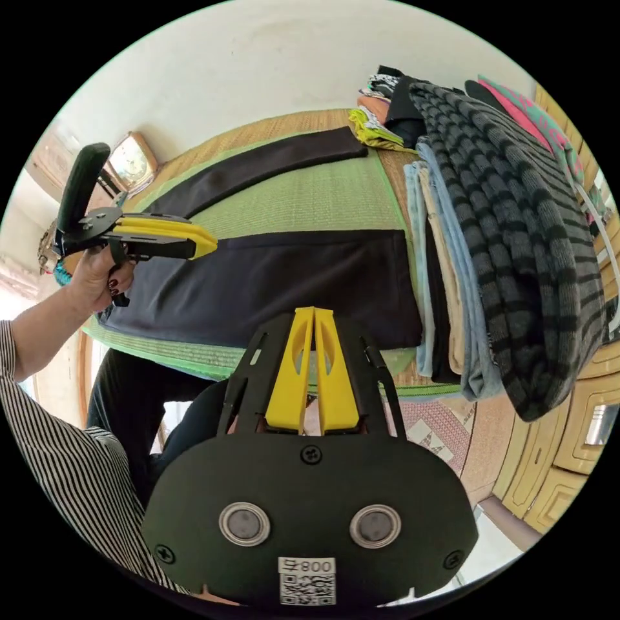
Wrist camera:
**Work out how far point 197,304 is from the camera's viewpoint. (Unit: m) Answer in JSON.**
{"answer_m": 0.29}

**depth from camera for point 333,300
(Unit: m) Answer in JSON.**
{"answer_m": 0.25}

**How far off is point 287,402 from whoever took this picture (m)? Answer in JSON.**
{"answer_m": 0.07}

**Please tell me the depth of point 462,388 as seen from the camera. (Unit: m) Answer in JSON.**
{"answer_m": 0.14}

**depth of point 380,453
(Unit: m) Answer in JSON.**
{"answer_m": 0.04}

**How far are point 197,304 and point 374,230 from each other (m)? Answer in JSON.**
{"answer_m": 0.33}

**does point 374,230 sit further than 0.6 m away from the lens
Answer in JSON.**
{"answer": false}

**Tell me how far into the scene point 333,165 sits, measured from the camera. (Unit: m) Answer in JSON.**
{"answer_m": 0.32}

